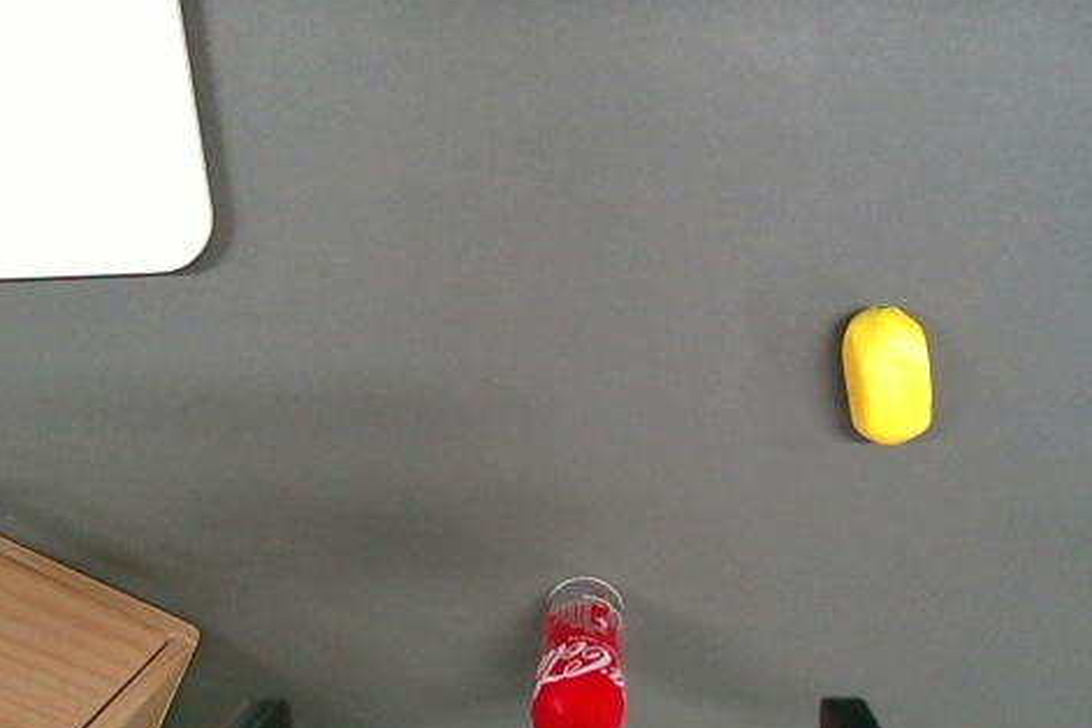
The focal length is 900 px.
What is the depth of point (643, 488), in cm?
56.7
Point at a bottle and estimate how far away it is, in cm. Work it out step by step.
Position in the image: (578, 703)
Opposite edges: (532, 703), (624, 703)
Size in pixels = 624 - 532 = 92 px
Physical size ≈ 5.0 cm
Depth = focal length · physical size / size in pixels = 900 · 5.0 / 92 = 48.9 cm
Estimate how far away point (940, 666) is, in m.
0.60
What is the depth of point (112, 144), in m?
0.51
